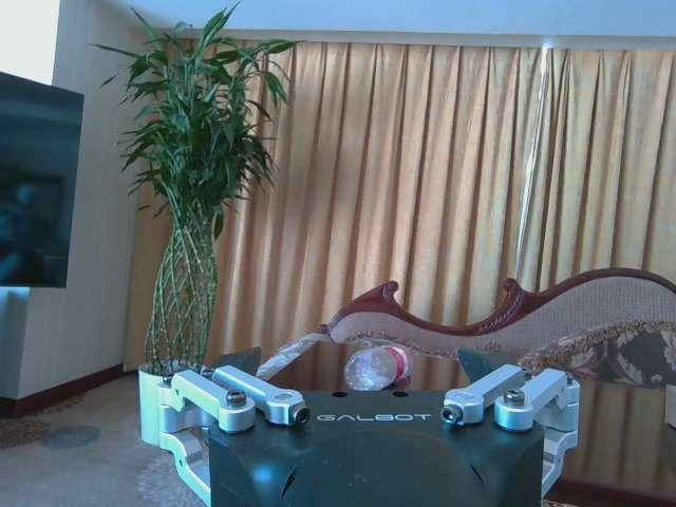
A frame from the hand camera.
Guess how far point (146, 412) is from the lens. [m] Answer in JSON.
Answer: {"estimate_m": 1.96}
How much distance separates the camera from point (531, 133)? [m] Answer in JSON.
Answer: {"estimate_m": 2.42}
Of point (643, 148) and point (176, 226), which one is farther from the camera? Answer in JSON.
Answer: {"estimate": "point (643, 148)"}
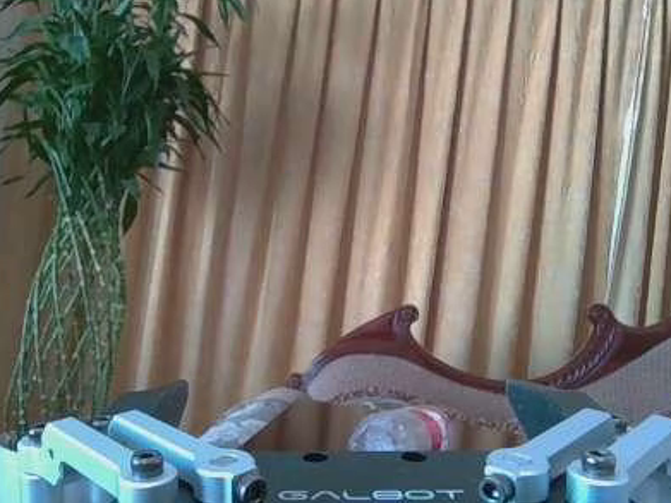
Guess how far point (606, 55) is from the lens. [m] Answer in JSON.
Answer: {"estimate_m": 2.51}
How much distance separates the camera from point (225, 237)? [m] Answer in JSON.
Answer: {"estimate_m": 2.68}
